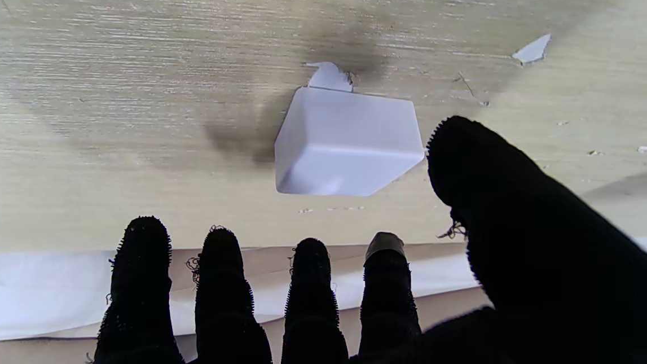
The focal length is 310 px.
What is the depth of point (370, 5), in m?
0.10
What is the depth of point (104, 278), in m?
0.50
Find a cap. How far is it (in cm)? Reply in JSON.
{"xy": [344, 141], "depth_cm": 12.7}
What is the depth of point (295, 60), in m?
0.12
